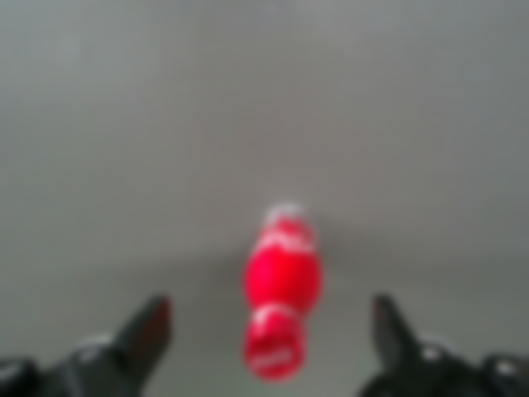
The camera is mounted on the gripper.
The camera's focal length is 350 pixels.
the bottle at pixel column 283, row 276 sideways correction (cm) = right: 0.6
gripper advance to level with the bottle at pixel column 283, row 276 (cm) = 4.9
